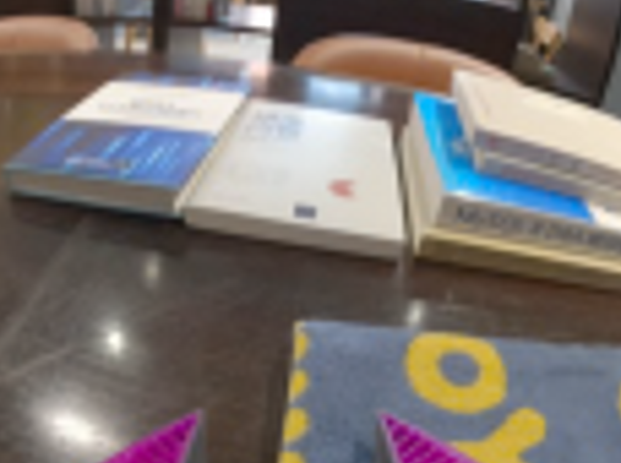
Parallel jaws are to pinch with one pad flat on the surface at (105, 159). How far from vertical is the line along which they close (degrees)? 3
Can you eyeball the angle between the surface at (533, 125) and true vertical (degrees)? 88
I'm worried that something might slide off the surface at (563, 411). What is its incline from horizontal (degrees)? 0
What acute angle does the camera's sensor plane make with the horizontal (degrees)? 55
